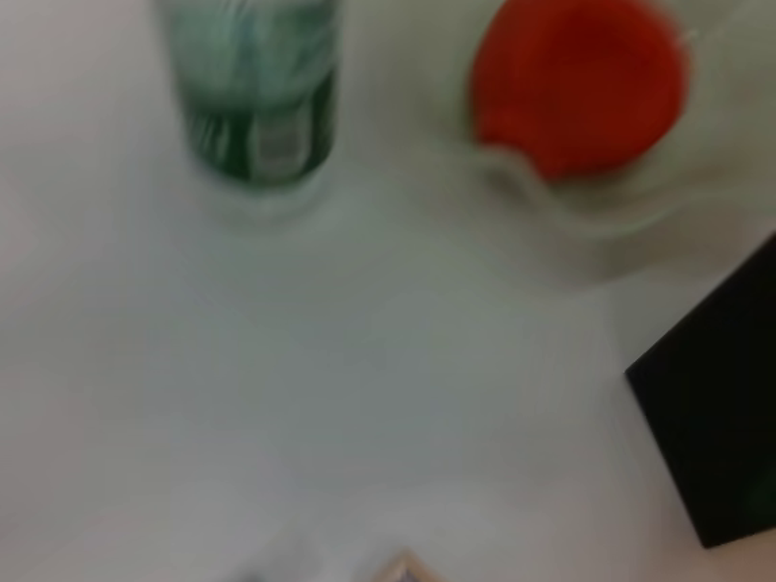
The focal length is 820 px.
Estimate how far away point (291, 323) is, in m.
0.318
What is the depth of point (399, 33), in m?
0.392
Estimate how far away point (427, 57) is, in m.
0.378
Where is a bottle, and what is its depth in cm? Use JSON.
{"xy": [252, 47], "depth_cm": 24.8}
